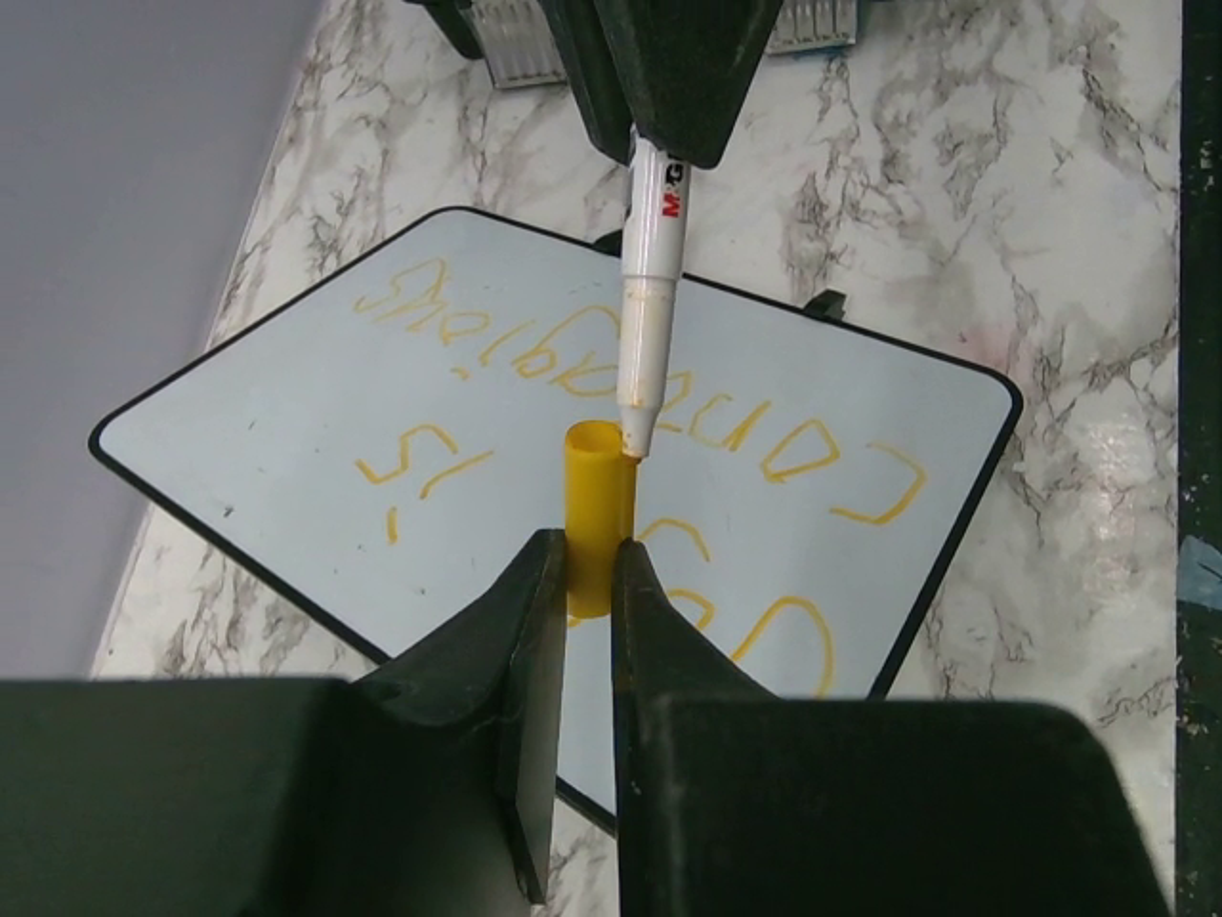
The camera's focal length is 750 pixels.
[request] Would a 1.2 in slot accommodate the yellow marker cap widthwise?
[reply] Yep.
[request] How far does the camera sit from the yellow marker cap? (in inches) Roughly is fine.
[reply] 5
